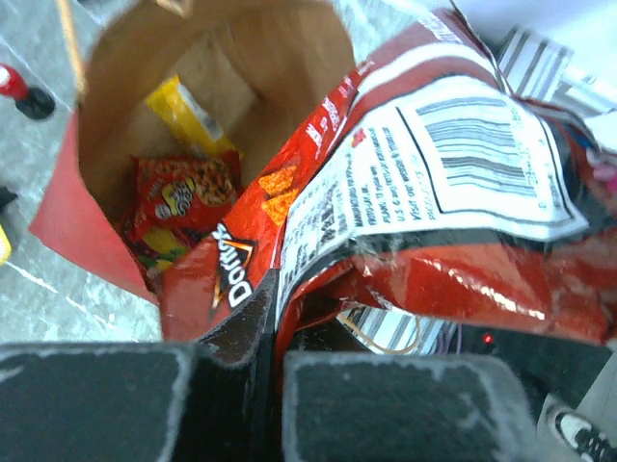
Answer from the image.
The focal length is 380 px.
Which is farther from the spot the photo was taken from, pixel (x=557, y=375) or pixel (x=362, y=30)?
pixel (x=557, y=375)
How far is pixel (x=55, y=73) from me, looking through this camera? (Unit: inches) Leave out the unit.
20.5
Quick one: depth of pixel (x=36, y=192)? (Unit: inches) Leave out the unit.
19.2
